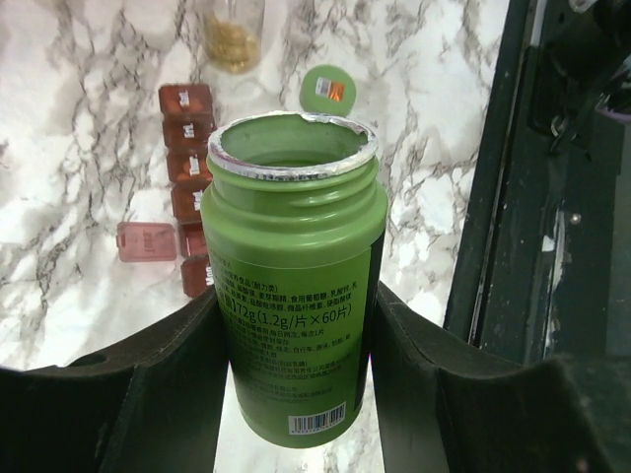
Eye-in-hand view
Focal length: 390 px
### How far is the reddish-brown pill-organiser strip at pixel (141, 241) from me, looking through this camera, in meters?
about 0.262 m

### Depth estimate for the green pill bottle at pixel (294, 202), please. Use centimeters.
about 8.2 cm

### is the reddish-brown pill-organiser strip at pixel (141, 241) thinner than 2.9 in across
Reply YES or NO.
YES

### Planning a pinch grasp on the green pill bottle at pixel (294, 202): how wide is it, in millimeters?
about 44 mm

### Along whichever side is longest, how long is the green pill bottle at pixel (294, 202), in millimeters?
about 103 mm

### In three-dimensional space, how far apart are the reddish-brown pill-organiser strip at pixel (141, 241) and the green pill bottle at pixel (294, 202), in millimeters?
about 214 mm

